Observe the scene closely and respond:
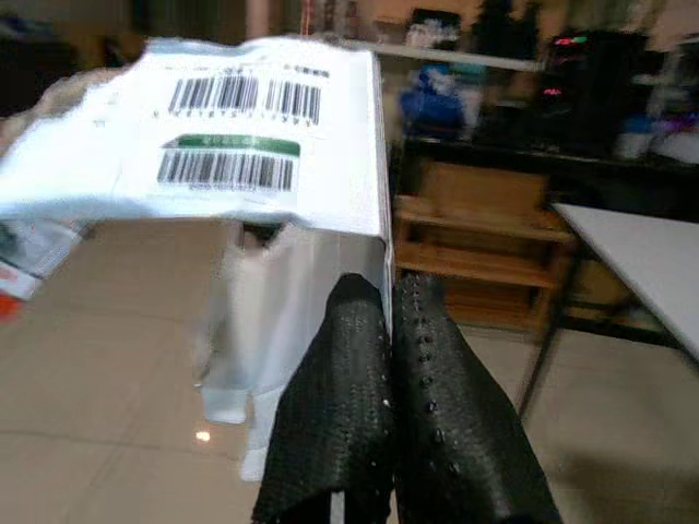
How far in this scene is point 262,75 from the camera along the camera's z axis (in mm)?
112

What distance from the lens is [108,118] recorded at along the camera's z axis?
4.03 inches

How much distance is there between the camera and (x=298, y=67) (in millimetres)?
115

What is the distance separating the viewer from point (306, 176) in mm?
96

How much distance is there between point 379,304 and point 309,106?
5.3 cm

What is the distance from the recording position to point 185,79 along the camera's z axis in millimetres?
112

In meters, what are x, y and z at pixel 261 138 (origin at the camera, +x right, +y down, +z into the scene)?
(-0.020, -0.027, 0.101)

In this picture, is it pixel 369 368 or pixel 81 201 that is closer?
pixel 369 368

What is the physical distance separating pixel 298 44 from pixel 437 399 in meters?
0.100

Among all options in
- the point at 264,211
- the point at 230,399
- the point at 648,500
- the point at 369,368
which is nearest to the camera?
the point at 369,368

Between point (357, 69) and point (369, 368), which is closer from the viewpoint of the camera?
point (369, 368)

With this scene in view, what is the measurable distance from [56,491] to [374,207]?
3.459ft

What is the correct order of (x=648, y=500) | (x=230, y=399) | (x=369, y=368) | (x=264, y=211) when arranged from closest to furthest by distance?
(x=369, y=368), (x=264, y=211), (x=230, y=399), (x=648, y=500)

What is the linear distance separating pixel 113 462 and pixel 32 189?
1.017 metres

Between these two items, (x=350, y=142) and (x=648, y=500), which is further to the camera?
(x=648, y=500)

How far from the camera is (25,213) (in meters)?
0.091

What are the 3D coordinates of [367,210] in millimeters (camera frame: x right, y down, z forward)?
(4, -9, 92)

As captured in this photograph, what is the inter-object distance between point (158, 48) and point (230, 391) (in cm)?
10.5

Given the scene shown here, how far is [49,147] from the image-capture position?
96mm

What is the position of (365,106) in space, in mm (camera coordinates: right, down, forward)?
(4, -38, 114)

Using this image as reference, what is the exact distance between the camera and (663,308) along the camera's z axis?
51.7 cm

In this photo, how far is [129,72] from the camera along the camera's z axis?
0.364 ft
